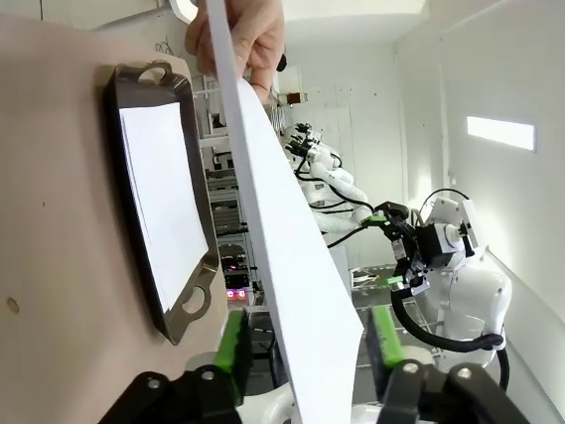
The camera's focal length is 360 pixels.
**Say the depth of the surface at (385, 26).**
Approximately 12.5 ft.

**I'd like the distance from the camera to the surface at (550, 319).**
Approximately 6.5 ft.

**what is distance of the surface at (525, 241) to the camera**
Approximately 7.5 ft.

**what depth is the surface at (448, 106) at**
Approximately 10.7 ft.

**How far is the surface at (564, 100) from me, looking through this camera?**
Approximately 5.2 ft.

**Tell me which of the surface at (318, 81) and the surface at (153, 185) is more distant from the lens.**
The surface at (318, 81).

